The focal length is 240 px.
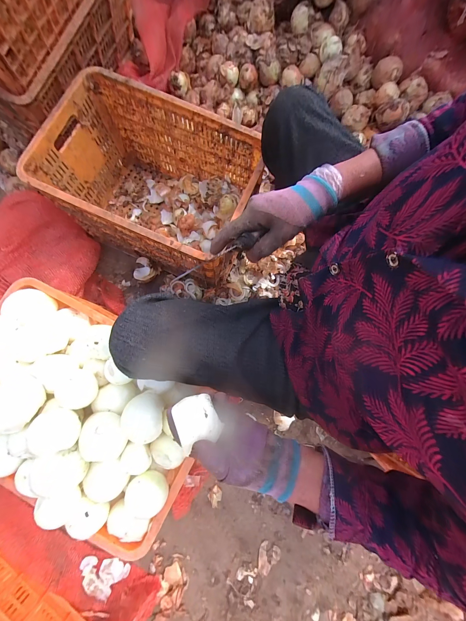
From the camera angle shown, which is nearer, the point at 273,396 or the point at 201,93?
the point at 273,396

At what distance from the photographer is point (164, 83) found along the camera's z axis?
767 mm

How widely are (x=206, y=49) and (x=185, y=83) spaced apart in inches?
4.82

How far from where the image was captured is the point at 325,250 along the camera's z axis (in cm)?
31.5

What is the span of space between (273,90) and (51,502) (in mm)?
1155

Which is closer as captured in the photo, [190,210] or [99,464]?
[99,464]

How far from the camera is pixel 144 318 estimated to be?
35.0 centimetres

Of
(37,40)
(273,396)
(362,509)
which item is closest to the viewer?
(362,509)

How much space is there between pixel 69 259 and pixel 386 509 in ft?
2.88

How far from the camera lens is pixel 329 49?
0.70 m

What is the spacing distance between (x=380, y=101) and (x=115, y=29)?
79.5 centimetres

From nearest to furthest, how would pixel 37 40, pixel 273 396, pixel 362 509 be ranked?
pixel 362 509
pixel 273 396
pixel 37 40

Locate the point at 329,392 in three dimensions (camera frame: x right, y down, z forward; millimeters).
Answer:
(130, 111, 326)

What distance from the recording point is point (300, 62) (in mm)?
730

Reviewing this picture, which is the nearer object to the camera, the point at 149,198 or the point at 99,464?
the point at 99,464

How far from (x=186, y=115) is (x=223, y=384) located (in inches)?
25.54

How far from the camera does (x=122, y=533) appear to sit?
1.382ft

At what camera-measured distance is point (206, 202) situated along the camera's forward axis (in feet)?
2.47

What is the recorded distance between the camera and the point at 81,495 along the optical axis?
0.41 meters

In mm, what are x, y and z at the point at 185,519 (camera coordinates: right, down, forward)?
(-131, 578, 666)

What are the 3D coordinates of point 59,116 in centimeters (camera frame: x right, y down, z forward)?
(-40.1, -45.0, 55.7)

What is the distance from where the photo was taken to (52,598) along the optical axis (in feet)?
2.13
